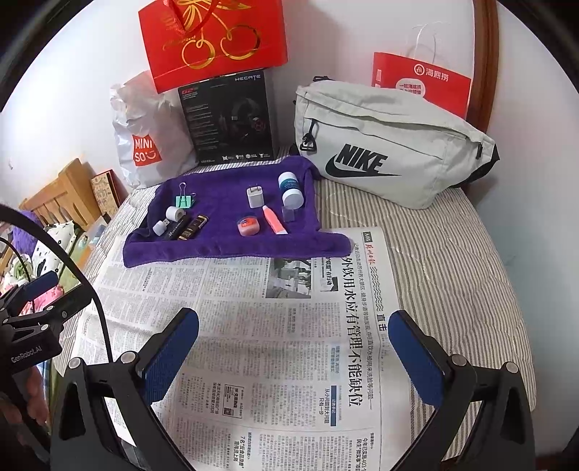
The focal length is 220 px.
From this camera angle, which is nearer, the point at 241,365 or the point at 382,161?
the point at 241,365

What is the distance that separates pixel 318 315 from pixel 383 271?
111 mm

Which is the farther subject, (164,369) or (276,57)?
(276,57)

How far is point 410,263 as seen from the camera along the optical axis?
1.003 feet

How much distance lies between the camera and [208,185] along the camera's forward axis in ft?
1.496

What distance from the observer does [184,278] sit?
319mm

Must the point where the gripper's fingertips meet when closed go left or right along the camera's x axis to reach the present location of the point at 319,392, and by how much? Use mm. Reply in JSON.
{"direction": "right", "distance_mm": 27}

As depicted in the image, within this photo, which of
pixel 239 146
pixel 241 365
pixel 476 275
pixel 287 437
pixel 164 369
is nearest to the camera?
pixel 164 369

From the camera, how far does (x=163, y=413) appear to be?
0.181 meters

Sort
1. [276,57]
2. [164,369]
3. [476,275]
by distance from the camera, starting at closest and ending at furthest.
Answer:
[164,369], [476,275], [276,57]

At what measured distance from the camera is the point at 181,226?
1.231 feet

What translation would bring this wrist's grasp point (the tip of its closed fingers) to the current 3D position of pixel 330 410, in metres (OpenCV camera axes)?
(0.037, 0.139, 0.061)

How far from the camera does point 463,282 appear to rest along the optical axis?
273mm

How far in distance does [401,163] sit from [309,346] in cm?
31.9

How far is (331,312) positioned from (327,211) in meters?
0.190

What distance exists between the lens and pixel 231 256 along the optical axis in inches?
13.21

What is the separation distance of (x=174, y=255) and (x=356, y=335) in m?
0.303

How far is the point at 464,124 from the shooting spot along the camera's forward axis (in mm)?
258

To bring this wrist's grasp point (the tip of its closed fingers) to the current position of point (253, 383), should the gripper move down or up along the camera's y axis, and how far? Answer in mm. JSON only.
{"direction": "down", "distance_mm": 117}

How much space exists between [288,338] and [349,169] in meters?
0.312

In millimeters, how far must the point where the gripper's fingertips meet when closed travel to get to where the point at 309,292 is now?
164

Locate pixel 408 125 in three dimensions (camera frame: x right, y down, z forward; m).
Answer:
(0.195, -0.207, 0.305)

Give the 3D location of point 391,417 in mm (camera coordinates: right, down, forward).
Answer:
(106, 187, 174)

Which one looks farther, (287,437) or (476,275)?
(476,275)

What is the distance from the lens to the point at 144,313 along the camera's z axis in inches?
10.82

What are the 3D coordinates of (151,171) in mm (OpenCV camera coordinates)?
(-368, -195, 467)

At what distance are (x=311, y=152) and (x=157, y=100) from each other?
38.4 cm
